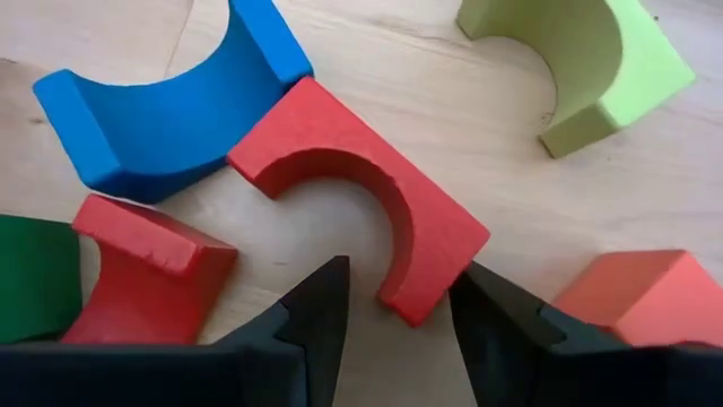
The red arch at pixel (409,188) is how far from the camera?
Somewhere near 8.4 cm.
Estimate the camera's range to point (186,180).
The depth is 10.7 cm.
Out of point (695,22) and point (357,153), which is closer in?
I'd say point (357,153).
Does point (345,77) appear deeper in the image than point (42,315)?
Yes.
